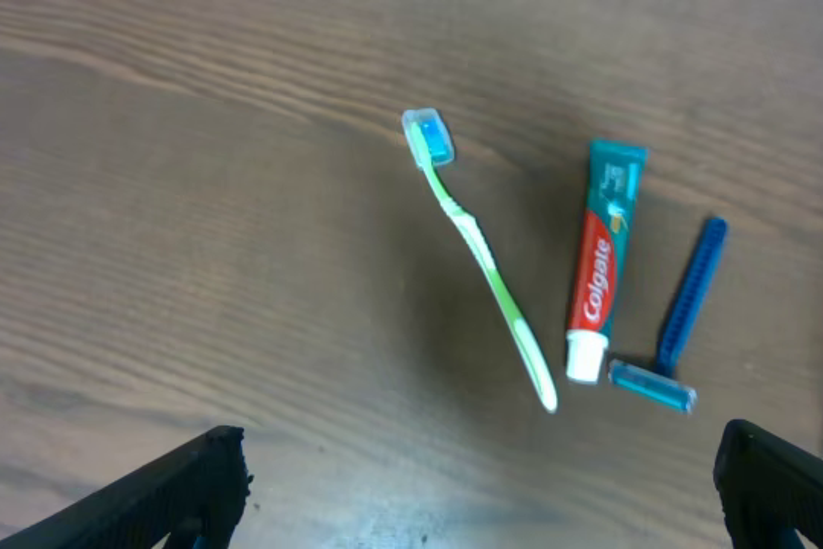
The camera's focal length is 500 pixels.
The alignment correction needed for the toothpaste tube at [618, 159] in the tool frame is 3.5 inches to the right and 0.1 inches up.
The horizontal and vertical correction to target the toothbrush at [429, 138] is 1.0 inches to the left and 0.6 inches up.
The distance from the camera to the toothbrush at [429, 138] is 11.7 inches.
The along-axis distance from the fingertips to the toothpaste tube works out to 9.0 inches.
